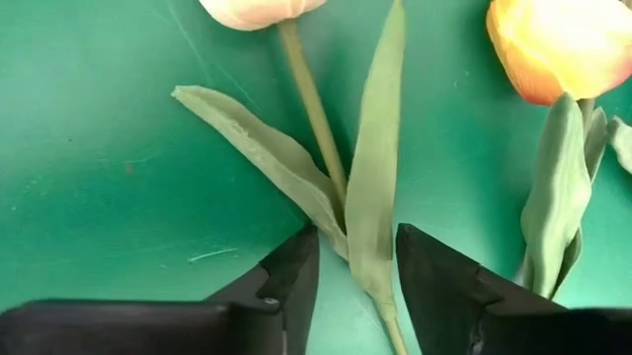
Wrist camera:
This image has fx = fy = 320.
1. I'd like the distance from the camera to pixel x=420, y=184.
0.119 metres
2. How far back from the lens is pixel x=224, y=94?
0.091 metres
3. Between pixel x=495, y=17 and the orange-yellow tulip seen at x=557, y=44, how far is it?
0.019 metres
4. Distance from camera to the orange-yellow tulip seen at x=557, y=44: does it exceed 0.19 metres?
No
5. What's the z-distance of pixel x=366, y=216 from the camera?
0.094 metres
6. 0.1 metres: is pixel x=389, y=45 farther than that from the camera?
No
